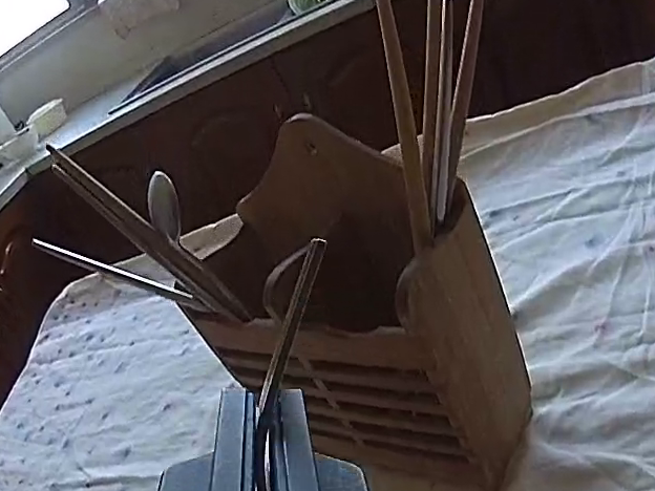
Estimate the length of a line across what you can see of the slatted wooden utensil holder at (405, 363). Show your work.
Real size ≈ 17.6 cm
Edge pixels: (224, 243), (527, 376)
Size in the image = sqrt((527 - 224)^2 + (376 - 243)^2) = 331 px
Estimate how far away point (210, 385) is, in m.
0.490
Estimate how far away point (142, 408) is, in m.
0.512
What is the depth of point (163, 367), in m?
0.546
